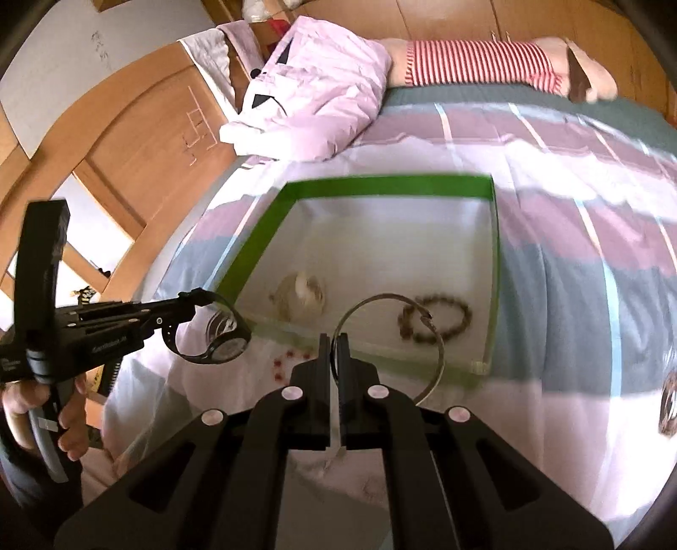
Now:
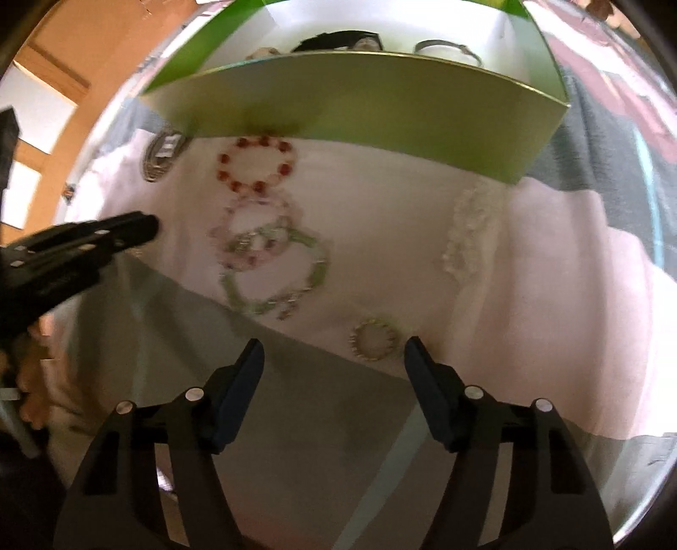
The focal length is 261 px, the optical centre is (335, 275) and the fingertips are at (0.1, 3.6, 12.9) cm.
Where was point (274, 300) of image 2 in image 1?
[315, 464]
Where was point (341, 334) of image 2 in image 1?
[356, 484]
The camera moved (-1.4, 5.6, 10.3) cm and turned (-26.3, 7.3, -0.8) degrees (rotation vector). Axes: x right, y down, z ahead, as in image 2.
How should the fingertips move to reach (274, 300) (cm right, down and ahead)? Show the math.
Same point in image 1: (315, 464)
Lens distortion: too large to triangulate
Depth ≈ 14.2 cm
Right of the camera = (x - centre x) * depth / focal length = (274 - 335) * 14.2 / 261 = -3.3 cm
Down from the camera = (y - centre y) * depth / focal length = (300 - 275) * 14.2 / 261 = 1.4 cm
Offset = (right, down, depth) - fingertips = (-3.3, 1.4, 14.2) - (0.1, 3.6, 12.9) = (-3.4, -2.2, 1.3) cm
If I closed now, would that point be between the fingertips? no
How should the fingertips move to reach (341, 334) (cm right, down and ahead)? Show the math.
Same point in image 1: (356, 484)
Lens distortion: too large to triangulate
Depth ≈ 13.0 cm
Right of the camera = (x - centre x) * depth / focal length = (341 - 335) * 13.0 / 261 = 0.3 cm
Down from the camera = (y - centre y) * depth / focal length = (334 - 275) * 13.0 / 261 = 2.9 cm
Offset = (right, down, depth) - fingertips = (0.3, 2.9, 13.0) - (0.1, 3.6, 12.9) = (0.2, -0.7, 0.1) cm
If I closed now, would that point be between the fingertips? yes
